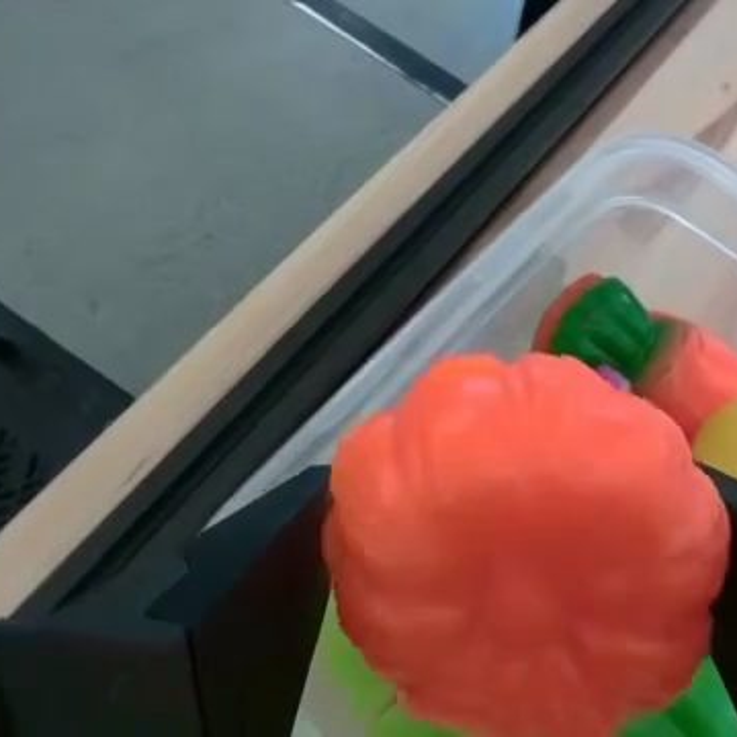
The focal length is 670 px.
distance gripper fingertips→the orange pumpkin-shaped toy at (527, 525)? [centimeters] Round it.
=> 3 cm.
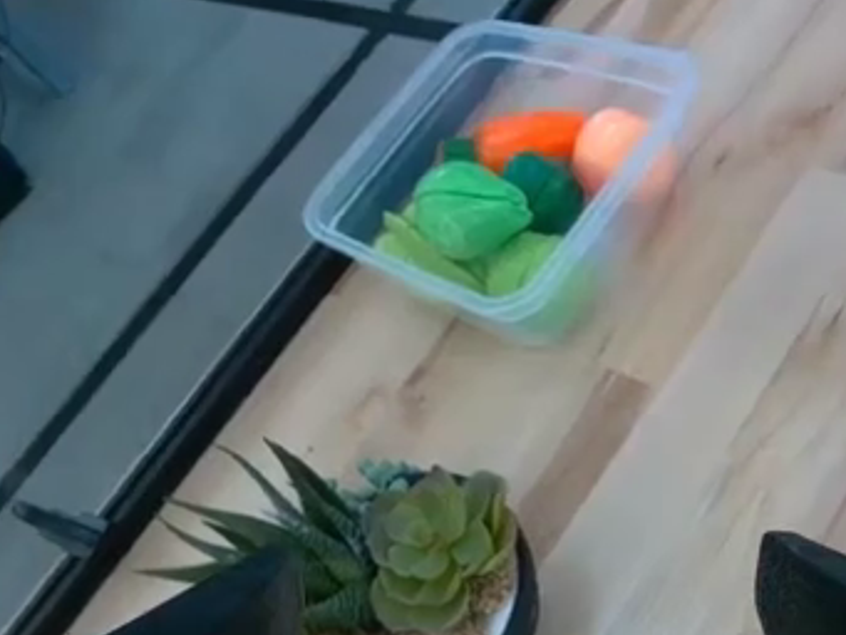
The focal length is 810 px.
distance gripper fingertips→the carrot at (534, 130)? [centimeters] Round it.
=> 39 cm.
